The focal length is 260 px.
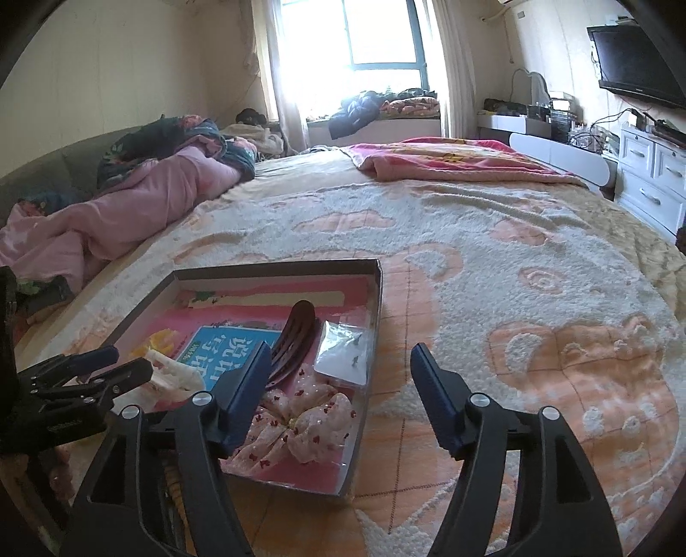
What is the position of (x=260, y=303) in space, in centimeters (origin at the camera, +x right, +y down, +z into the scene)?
(-9.4, 2.6, 30.0)

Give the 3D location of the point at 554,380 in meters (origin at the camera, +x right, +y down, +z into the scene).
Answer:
(0.178, 0.082, 0.153)

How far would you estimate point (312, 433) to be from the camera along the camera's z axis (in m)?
0.12

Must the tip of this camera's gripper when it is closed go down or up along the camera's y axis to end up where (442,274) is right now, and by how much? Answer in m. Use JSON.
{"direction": "up", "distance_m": 0.045}

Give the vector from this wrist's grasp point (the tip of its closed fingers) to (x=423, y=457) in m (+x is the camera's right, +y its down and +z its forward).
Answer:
(0.052, 0.077, 0.006)

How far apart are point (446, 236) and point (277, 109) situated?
246.7 cm

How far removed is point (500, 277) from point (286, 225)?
1.275 ft

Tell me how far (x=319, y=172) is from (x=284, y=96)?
182.7cm

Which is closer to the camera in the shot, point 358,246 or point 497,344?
point 497,344

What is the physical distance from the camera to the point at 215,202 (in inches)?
29.25

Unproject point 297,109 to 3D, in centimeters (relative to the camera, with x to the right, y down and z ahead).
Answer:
(-41.1, -166.8, 212.8)

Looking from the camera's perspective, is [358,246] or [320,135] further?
[320,135]

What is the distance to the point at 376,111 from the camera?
2261 mm

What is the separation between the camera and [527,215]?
0.39 meters

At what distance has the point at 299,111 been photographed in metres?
2.15

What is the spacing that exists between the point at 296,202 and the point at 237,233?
0.601 ft

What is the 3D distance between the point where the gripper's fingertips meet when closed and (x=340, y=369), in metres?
0.06

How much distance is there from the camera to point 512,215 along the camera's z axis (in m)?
0.40

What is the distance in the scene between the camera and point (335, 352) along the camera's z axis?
20.0 cm

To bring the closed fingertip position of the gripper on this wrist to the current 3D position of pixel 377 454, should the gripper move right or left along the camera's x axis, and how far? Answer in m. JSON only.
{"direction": "right", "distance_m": 0.024}

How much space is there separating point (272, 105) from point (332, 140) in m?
0.73

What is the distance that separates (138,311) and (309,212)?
38.1 centimetres

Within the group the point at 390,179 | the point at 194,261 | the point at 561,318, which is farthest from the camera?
the point at 390,179

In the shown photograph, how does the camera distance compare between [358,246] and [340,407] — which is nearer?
[340,407]

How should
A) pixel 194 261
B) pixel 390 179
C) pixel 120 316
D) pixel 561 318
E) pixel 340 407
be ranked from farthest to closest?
pixel 390 179, pixel 194 261, pixel 120 316, pixel 561 318, pixel 340 407

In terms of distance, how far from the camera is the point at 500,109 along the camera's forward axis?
1.88 meters

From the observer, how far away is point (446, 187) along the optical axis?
0.54 m
